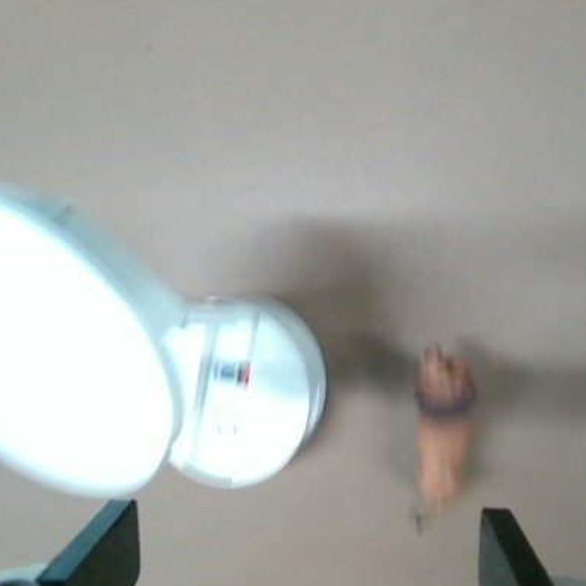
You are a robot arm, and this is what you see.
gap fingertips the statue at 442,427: 15.4 centimetres
